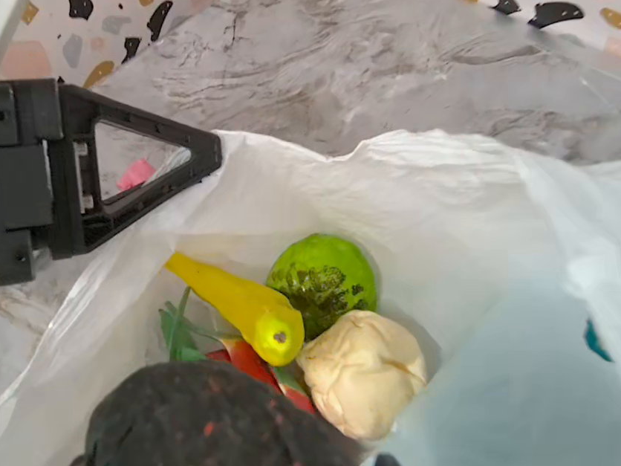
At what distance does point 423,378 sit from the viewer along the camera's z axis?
29.8 centimetres

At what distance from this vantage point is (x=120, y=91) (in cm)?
54.6

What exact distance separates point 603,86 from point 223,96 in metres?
0.36

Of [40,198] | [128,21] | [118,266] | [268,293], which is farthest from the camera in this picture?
[128,21]

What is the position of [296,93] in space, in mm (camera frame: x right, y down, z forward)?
(-18, -139, 524)

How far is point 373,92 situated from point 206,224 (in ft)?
1.03

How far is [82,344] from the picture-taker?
0.20 meters

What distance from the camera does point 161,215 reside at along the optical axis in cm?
22.8

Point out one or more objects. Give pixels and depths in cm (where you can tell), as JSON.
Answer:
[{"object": "bumpy green ball", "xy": [322, 279], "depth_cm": 33.7}, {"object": "blackish oval fruit", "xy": [197, 411]}, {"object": "white plastic bag", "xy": [615, 296], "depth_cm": 13.0}]

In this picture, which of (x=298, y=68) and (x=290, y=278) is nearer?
(x=290, y=278)

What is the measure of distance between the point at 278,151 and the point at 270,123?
0.26m

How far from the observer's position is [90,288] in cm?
20.4

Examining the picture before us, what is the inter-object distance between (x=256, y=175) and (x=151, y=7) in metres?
0.48

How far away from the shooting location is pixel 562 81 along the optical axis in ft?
1.66

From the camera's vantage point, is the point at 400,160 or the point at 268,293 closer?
the point at 400,160

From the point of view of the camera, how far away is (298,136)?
49.5cm

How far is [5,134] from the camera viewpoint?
0.15 meters

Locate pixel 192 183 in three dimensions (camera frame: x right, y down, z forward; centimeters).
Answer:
(-5.8, -2.2, 23.2)
